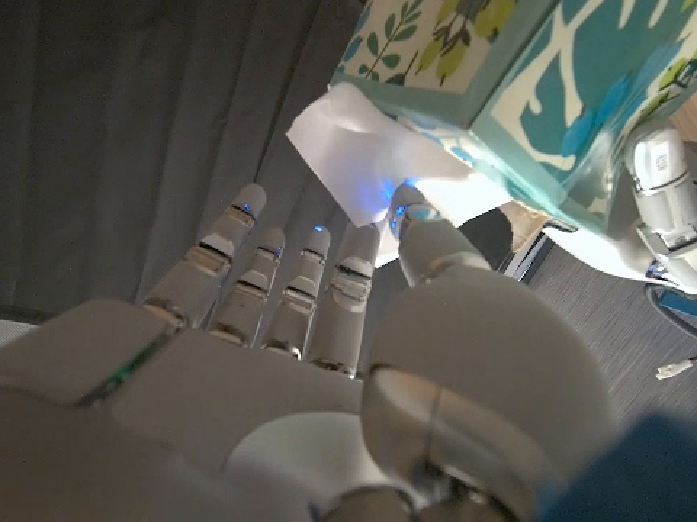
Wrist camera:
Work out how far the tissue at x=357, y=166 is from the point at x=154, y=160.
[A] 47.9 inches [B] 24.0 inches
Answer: B
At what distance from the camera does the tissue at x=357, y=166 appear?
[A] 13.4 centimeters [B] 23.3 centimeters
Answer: A
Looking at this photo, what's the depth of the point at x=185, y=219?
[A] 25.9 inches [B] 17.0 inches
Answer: A
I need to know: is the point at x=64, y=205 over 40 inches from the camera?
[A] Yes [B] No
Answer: B
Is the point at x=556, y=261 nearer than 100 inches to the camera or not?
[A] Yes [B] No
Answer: A
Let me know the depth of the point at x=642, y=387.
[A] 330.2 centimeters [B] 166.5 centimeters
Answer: B
